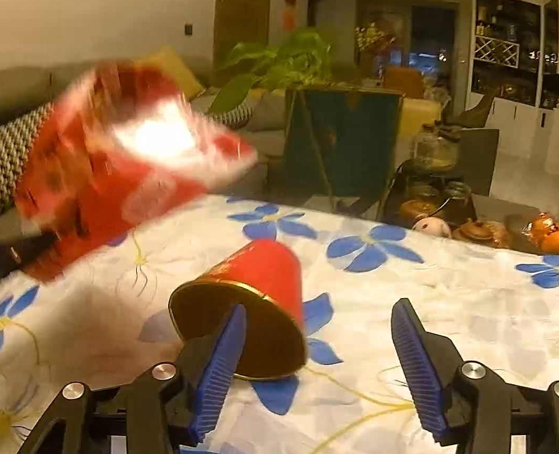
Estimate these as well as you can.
Is the surface at column 449, row 301 farther from the camera than the surface at column 46, row 137, or is it the other way around? Between the surface at column 449, row 301 and the surface at column 46, row 137, the one lying at greater depth is the surface at column 449, row 301.
Checking: how far is the surface at column 283, row 320 from my camera right now? The camera's distance to the surface at column 283, row 320 comes out to 5.8 inches.
Check whether the distance from the camera to the surface at column 491, row 38 exceeds 260 inches. Return a boolean. false
Is the camera more than 200 inches away from the surface at column 146, row 39? Return a boolean. false
Where along the depth axis is the surface at column 269, row 109, counting from the camera? From the lens, the surface at column 269, row 109 is about 74.7 inches away.
From where this photo was taken, how far away is the surface at column 50, row 323? The estimated depth of the surface at column 50, row 323 from the camera is 7.4 inches.
